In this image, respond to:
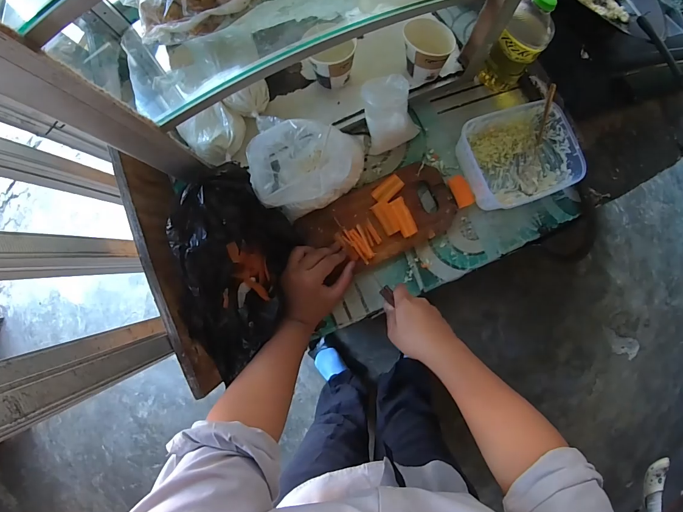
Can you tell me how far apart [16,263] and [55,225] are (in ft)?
5.594

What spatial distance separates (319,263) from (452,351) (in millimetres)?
212

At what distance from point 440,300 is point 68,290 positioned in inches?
61.51

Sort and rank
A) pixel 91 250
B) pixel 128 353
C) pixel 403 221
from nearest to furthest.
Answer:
pixel 128 353, pixel 91 250, pixel 403 221

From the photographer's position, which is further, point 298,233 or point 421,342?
point 298,233

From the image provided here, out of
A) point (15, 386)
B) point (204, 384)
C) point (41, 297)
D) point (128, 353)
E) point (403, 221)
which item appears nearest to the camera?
point (15, 386)

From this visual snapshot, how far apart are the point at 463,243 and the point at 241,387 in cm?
38.4

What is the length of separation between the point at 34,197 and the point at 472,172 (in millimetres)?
1960

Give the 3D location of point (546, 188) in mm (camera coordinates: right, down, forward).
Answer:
(349, -117, 557)

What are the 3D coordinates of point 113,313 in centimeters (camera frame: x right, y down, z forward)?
(-91.6, 22.7, 130.5)

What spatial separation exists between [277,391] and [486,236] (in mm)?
386

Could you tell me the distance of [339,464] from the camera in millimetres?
612

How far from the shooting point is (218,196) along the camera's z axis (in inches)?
16.65

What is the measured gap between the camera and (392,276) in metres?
0.561

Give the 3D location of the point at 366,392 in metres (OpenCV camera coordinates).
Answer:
(0.091, 0.433, 1.149)

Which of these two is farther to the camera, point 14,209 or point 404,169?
point 14,209

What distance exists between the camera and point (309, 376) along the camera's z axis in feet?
4.253

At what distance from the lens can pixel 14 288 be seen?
1.310m

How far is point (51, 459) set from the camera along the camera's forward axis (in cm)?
127.6

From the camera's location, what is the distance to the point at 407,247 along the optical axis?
22.03 inches

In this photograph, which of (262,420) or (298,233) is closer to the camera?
(262,420)

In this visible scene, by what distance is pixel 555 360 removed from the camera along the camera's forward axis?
1.247 meters

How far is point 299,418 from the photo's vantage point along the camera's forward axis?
129.4 centimetres
